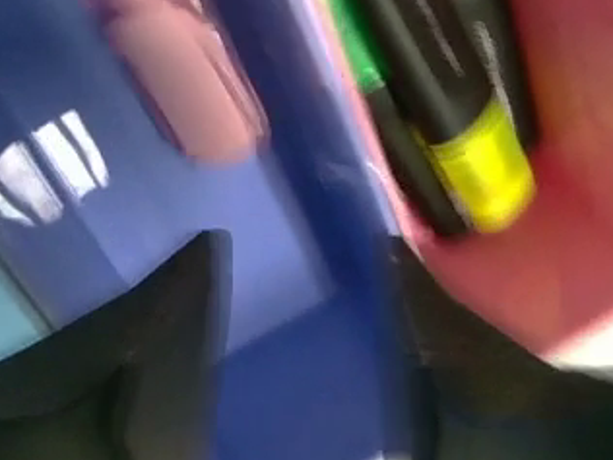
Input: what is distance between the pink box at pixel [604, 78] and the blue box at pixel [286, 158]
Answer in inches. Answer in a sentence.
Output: I'd say 3.7 inches.
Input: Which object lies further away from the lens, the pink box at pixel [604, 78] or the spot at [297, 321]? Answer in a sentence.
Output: I'd go with the spot at [297, 321].
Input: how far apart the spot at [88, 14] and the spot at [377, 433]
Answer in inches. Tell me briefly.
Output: About 5.4 inches.
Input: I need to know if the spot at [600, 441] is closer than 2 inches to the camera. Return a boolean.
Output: true
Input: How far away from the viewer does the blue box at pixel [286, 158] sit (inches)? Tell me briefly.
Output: Maybe 9.1 inches.
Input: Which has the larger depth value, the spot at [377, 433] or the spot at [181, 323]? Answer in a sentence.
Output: The spot at [377, 433] is the more distant one.
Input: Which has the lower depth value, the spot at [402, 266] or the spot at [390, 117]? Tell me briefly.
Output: The spot at [402, 266], I think.
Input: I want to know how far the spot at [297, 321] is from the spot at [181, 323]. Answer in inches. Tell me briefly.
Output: Around 6.0 inches.
